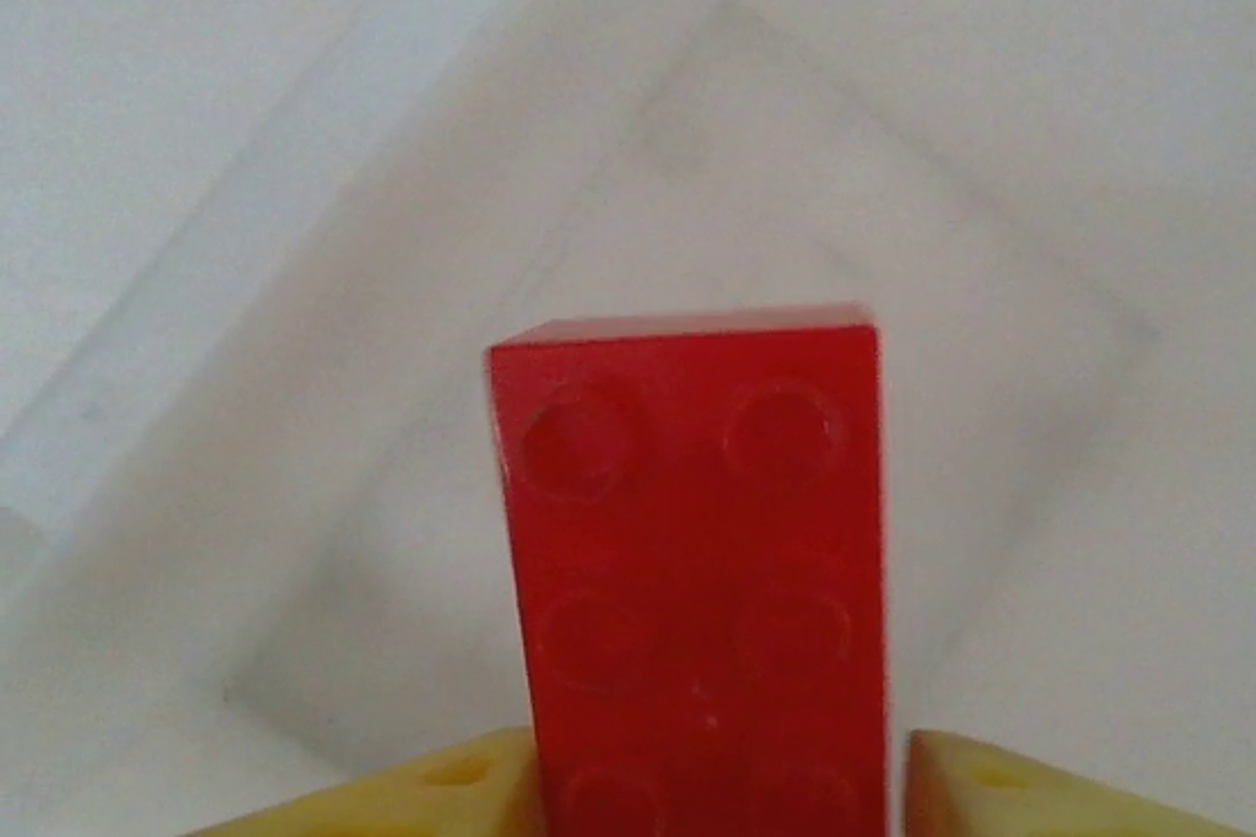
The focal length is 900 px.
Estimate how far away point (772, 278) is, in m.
0.15
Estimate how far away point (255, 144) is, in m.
0.14
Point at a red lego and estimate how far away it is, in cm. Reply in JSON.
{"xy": [692, 594], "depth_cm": 7.8}
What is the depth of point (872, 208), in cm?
15.7
